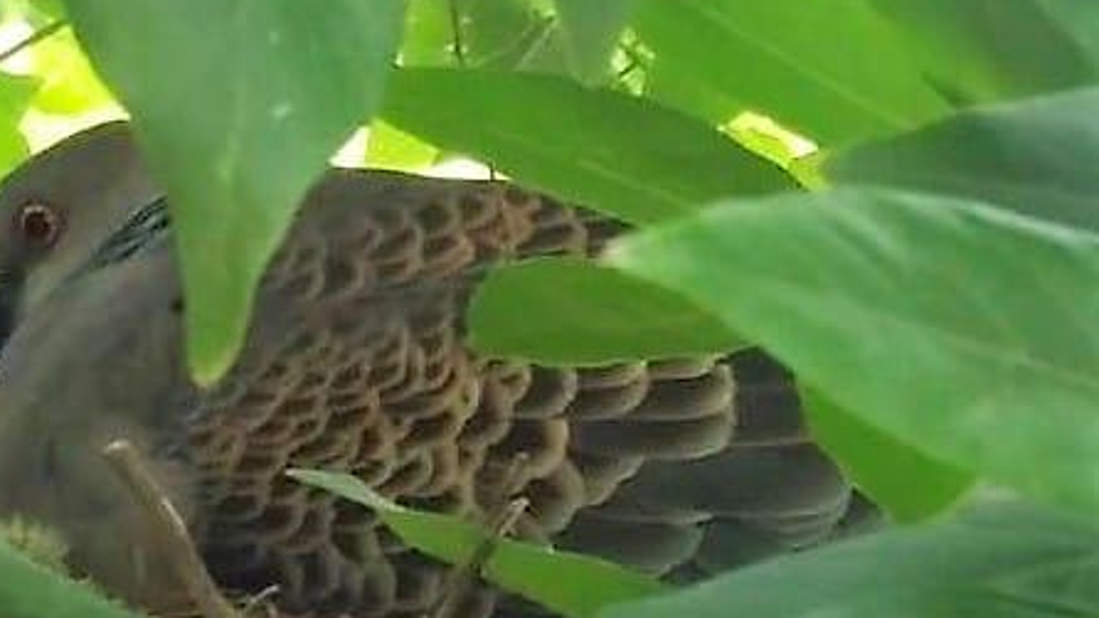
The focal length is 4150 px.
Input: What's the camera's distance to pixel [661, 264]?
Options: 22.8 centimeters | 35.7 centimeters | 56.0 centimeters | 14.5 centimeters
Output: 56.0 centimeters
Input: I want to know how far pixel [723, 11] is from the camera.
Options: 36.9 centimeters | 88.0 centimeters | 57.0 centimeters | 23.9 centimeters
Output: 88.0 centimeters
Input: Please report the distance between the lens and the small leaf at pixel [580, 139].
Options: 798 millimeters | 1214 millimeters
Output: 798 millimeters
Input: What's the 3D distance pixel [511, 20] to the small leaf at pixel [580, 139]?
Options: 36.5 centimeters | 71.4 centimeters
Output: 36.5 centimeters
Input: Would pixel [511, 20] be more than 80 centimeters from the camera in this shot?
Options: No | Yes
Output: Yes
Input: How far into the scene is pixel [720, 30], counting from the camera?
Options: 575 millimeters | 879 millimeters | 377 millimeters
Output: 879 millimeters
